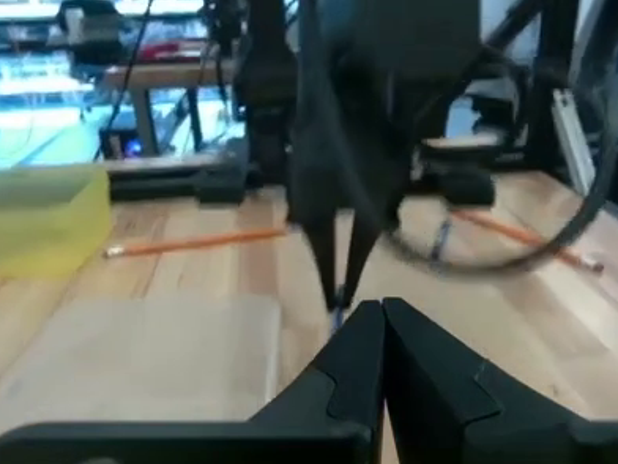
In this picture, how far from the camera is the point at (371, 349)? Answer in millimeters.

79

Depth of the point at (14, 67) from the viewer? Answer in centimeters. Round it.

386

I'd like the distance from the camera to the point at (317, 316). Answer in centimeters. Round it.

40

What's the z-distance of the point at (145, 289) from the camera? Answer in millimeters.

444

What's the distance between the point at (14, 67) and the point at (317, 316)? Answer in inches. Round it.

169

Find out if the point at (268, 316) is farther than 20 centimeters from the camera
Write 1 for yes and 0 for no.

1

